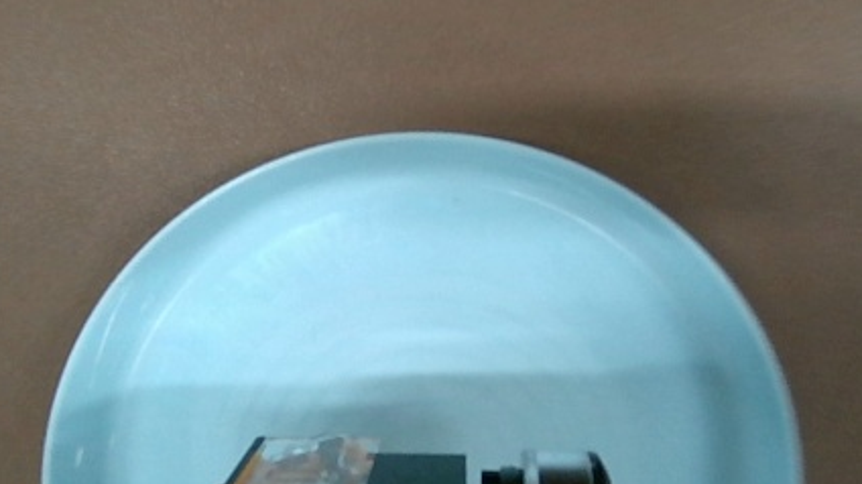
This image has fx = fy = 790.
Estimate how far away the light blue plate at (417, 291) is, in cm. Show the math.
True size ≈ 17.1 cm
Edges: (69, 358), (782, 382)
Apparent size = √((782 − 69)² + (382 − 358)²) = 713 px
Distance = focal length × true size / apparent size = 790 × 17.1 / 713 = 18.9 cm
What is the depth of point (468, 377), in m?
0.202
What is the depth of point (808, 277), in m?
0.209
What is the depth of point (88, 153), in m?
0.198
